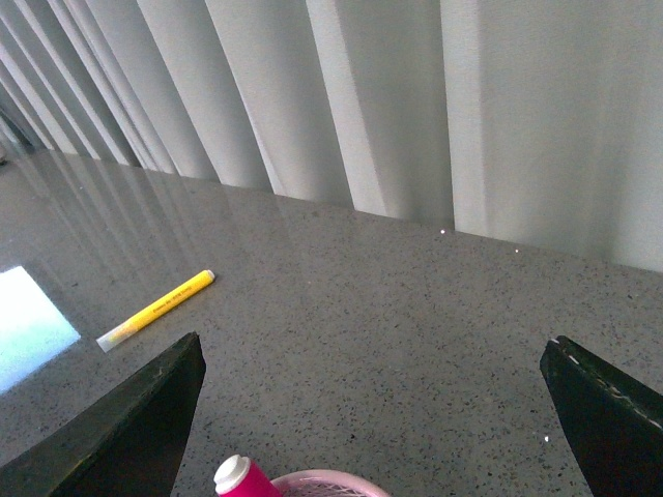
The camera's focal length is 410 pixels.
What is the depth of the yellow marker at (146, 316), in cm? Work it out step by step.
True size ≈ 13.7 cm
Edges: (101, 346), (212, 273)
Size in pixels = √((212 - 101)² + (346 - 273)²) = 133 px
Depth = focal length · true size / size in pixels = 410 · 13.7 / 133 = 42.2 cm
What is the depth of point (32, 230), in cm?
80.5
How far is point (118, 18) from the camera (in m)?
0.642
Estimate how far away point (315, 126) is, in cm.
52.8
